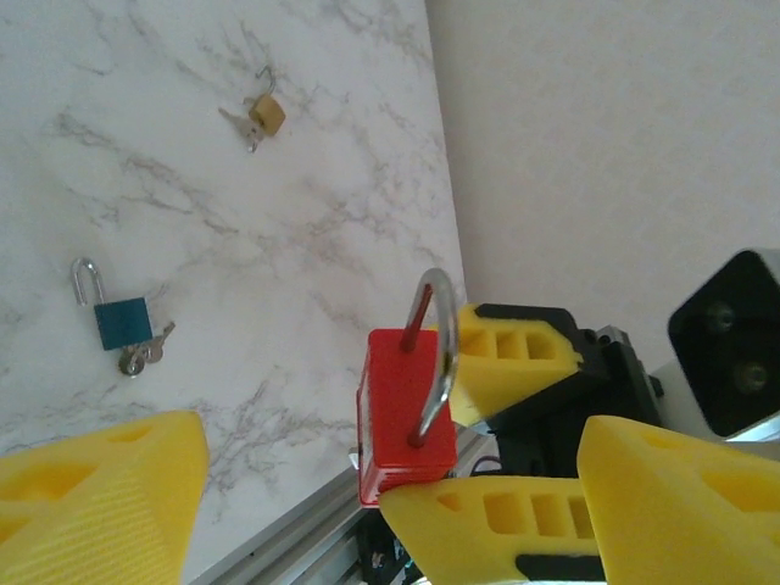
**Compared with the small blue padlock at column 123, row 319, does the red padlock at column 405, row 423 have more room between it and the photo's bottom edge?
[1] yes
[2] no**
[2] no

**If the photo is cropped starting at the upper edge, would the small blue padlock at column 123, row 319 be removed before the red padlock at column 405, row 423?
[1] yes
[2] no**
[1] yes

**Would an on-camera flash light the small blue padlock at column 123, row 319 less strongly than the red padlock at column 405, row 423?
[1] no
[2] yes**
[2] yes

**Should someone push the small blue padlock at column 123, row 319 rightward, as the camera sees it, to bring it within the gripper's reach?
[1] no
[2] yes**
[2] yes

